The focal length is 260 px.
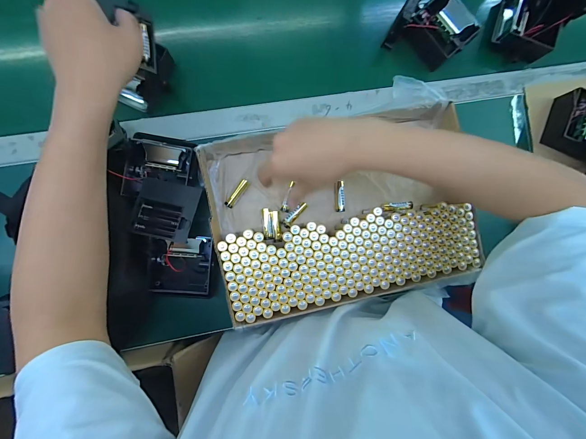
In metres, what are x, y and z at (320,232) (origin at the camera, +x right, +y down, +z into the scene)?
(0.039, 0.018, 0.375)

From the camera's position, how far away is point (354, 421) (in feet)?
0.62

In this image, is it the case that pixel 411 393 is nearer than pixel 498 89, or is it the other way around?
pixel 411 393

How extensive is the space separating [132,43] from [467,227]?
0.50 meters

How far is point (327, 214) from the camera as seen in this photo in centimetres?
42.1

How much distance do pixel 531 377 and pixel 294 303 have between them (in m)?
0.25

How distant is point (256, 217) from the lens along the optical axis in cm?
41.1

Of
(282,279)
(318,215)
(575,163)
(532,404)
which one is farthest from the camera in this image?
(575,163)

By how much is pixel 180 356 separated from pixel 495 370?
37.0 centimetres

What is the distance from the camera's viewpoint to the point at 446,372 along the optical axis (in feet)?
0.69

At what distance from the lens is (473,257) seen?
397 millimetres

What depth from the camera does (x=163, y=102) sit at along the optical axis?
40.9 cm

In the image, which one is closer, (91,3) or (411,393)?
(411,393)

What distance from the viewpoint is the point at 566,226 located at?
0.804 ft

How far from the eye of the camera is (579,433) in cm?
16.2

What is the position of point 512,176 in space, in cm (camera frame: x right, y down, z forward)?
(24.9, -4.9, 30.0)

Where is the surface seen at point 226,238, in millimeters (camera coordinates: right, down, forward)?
(-90, 26, 362)

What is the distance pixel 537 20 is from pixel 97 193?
0.70 meters

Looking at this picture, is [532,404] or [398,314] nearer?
[532,404]

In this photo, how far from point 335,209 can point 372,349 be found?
0.716 feet

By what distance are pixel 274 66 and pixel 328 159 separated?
0.38m

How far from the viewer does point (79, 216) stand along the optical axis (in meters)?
0.28

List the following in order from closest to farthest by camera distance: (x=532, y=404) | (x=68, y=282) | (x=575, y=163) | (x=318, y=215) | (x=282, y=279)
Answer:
(x=532, y=404), (x=68, y=282), (x=282, y=279), (x=318, y=215), (x=575, y=163)
